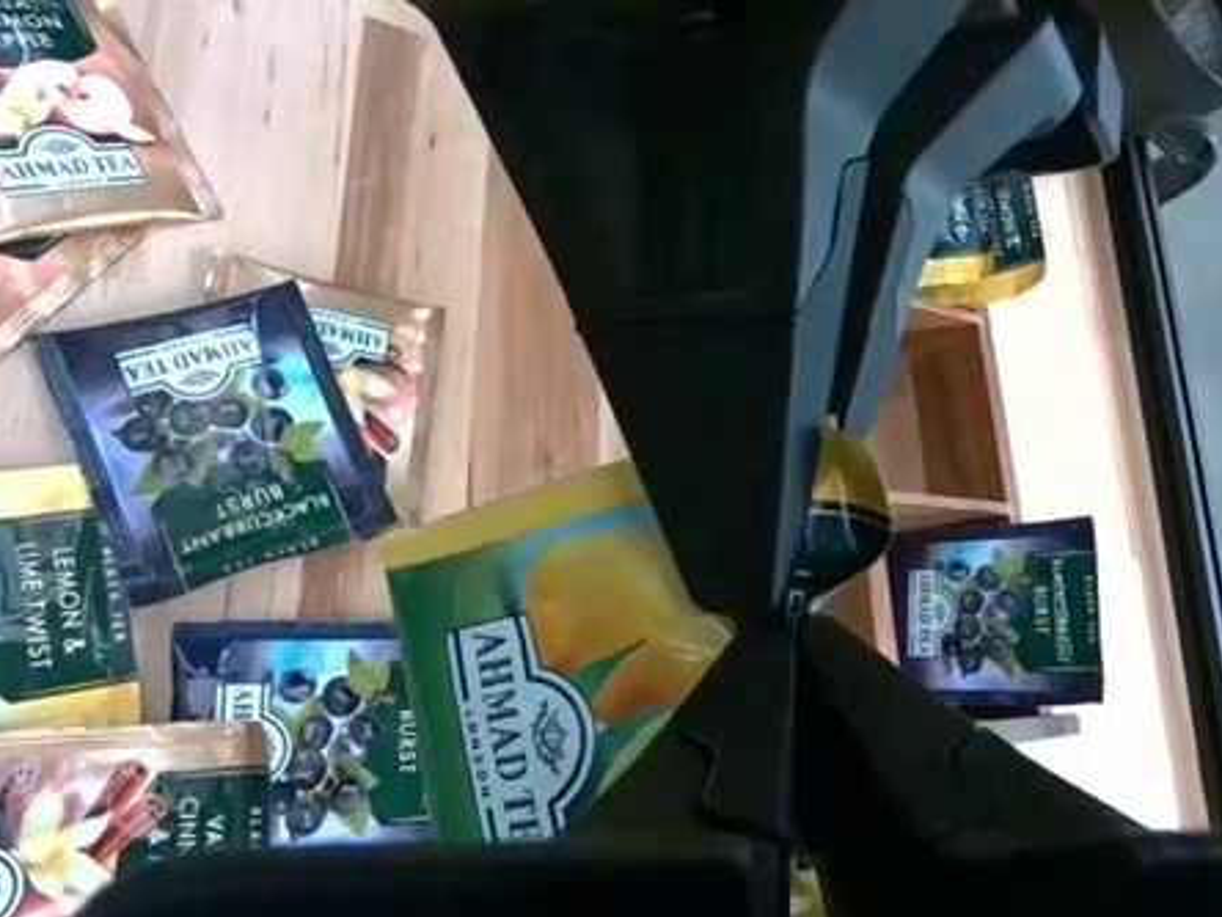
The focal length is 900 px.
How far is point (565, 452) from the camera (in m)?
0.29
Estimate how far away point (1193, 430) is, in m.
0.47
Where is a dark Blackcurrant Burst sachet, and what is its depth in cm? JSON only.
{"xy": [235, 477], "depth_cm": 23.1}
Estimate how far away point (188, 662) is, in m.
0.22
